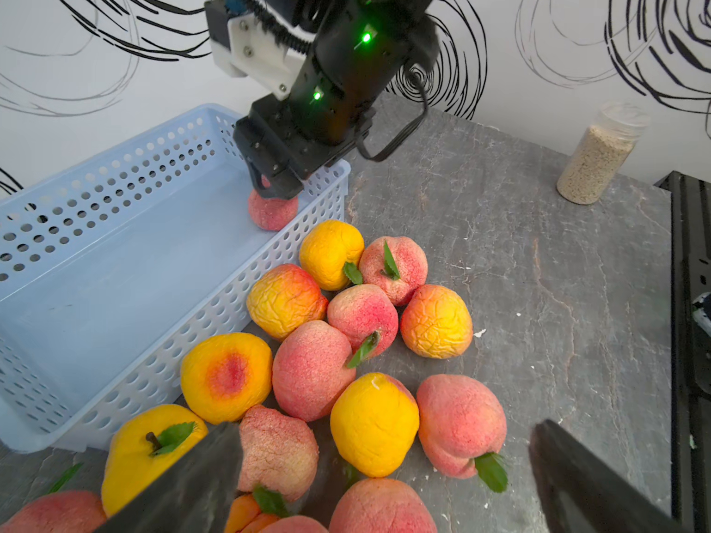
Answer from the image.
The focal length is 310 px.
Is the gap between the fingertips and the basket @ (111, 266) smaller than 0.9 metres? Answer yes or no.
yes

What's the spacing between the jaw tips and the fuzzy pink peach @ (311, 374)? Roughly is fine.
16 centimetres

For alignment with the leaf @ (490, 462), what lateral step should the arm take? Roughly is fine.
right 7 centimetres

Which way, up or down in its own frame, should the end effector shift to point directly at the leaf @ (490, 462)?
down

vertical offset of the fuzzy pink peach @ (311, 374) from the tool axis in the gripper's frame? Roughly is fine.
down 9 centimetres

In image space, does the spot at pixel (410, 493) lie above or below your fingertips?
below

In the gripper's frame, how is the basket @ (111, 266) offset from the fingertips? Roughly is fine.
left 32 centimetres / down 8 centimetres / forward 26 centimetres

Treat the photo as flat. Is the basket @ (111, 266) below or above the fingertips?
above

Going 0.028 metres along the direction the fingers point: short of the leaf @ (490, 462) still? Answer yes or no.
yes

